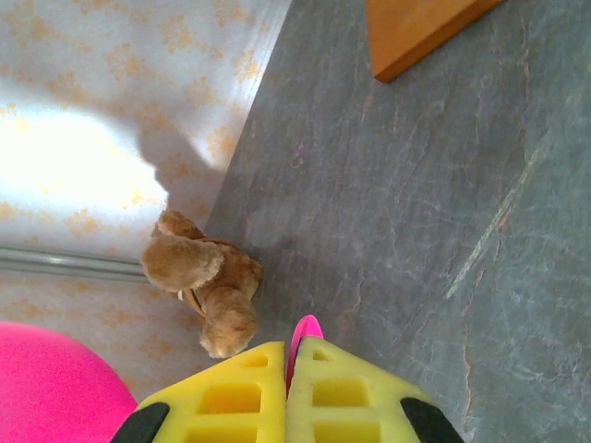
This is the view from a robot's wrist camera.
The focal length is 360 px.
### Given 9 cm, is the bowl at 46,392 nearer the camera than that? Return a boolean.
false

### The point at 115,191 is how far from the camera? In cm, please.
64.6 cm or so.

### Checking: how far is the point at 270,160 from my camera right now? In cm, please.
Maybe 57.3 cm.

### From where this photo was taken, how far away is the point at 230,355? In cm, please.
41.2 cm, roughly.

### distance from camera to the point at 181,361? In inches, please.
Its depth is about 22.5 in.

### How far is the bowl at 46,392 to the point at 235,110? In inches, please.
About 23.9 in, straight-line.

